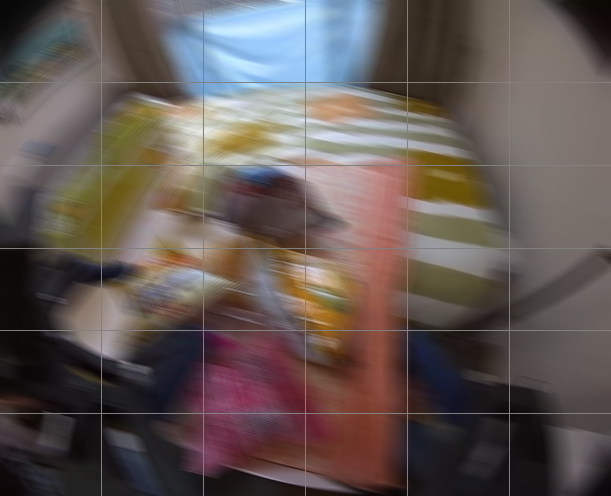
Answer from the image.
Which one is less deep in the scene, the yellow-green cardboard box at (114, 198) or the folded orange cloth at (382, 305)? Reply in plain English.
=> The closer one is the folded orange cloth.
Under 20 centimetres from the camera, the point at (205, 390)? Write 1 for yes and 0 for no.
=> 1
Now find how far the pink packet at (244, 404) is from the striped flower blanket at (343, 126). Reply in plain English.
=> ~86.8 centimetres
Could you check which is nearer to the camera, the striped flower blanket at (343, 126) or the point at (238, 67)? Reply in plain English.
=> The striped flower blanket at (343, 126) sits closer.
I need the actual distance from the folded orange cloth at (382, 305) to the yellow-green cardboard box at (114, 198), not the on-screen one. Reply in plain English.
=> Around 39.6 centimetres.
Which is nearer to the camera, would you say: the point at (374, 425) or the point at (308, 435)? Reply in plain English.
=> It's the point at (374, 425).
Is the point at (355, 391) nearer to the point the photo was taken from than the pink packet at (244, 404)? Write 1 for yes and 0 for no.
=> 0
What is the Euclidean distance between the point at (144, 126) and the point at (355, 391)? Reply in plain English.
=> They're about 59.6 centimetres apart.
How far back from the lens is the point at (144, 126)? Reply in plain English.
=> Around 35.4 centimetres.
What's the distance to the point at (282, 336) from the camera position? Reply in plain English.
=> Its depth is about 14.8 centimetres.
